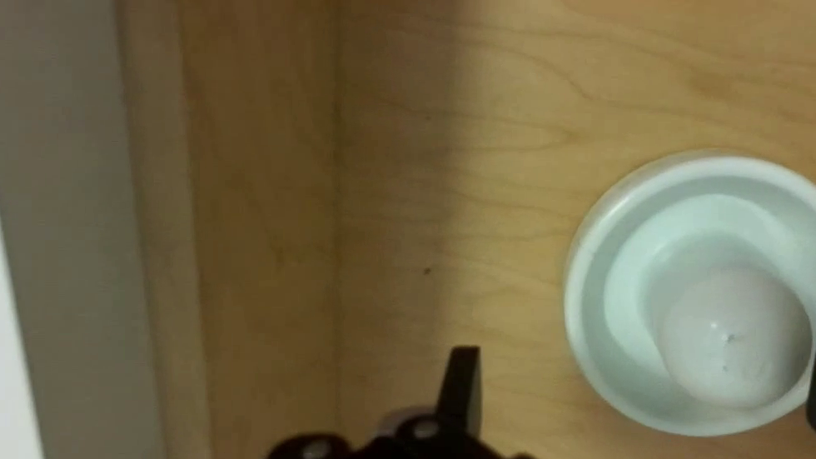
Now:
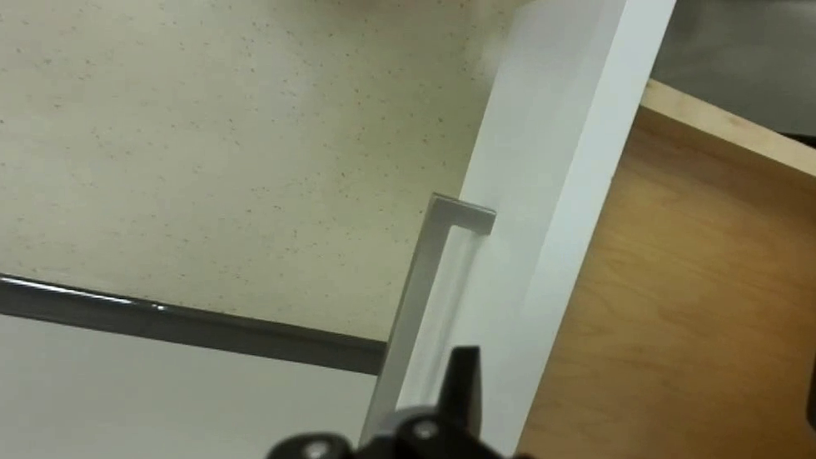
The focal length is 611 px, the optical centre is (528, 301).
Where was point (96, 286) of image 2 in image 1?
hidden
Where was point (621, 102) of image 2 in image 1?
out of view
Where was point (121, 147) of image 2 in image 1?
hidden
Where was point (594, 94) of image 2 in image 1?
out of view
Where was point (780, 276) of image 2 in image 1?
out of view
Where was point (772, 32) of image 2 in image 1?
out of view
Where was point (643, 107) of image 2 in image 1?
out of view
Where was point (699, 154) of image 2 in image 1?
out of view
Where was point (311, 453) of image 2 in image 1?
on the gripper
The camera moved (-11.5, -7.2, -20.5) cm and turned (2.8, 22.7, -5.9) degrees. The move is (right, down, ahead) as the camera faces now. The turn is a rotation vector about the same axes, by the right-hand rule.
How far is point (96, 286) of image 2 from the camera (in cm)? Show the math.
Match in image 1: hidden, so can't triangulate
Depth ~ 96.2 cm
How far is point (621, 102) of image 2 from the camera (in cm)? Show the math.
Match in image 1: out of view, so can't triangulate
Depth ~ 23.6 cm
